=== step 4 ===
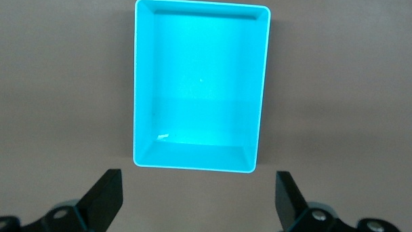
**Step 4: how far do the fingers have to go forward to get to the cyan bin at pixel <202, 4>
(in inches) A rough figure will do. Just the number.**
13

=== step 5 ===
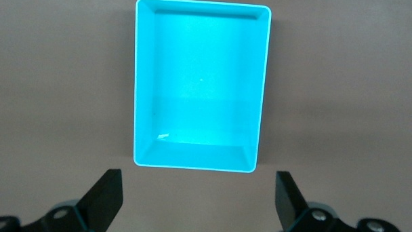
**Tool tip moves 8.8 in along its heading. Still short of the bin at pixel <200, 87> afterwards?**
Yes

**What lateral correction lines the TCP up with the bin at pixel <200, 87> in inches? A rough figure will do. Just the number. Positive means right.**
-1

